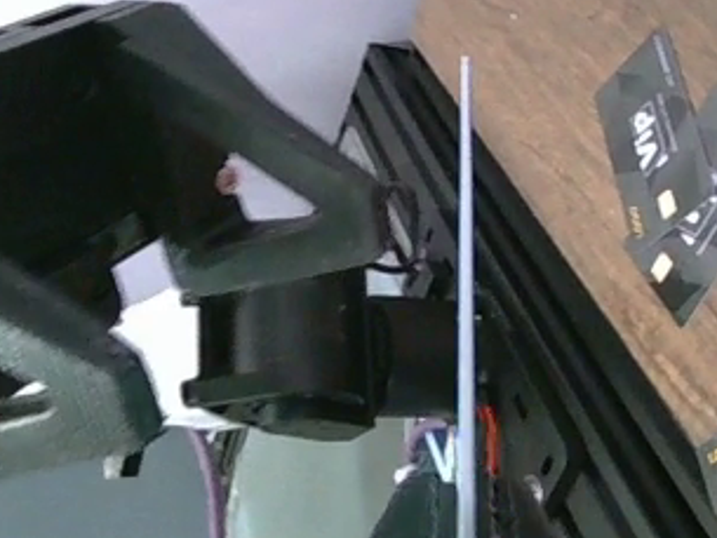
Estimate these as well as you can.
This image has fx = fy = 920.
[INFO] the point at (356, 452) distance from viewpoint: 66.5 centimetres.
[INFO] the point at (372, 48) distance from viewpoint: 71.0 centimetres.
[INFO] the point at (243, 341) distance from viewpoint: 41.6 centimetres.
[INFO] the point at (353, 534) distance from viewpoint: 65.4 centimetres.
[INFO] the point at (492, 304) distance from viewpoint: 48.8 centimetres.
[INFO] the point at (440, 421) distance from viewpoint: 54.4 centimetres.
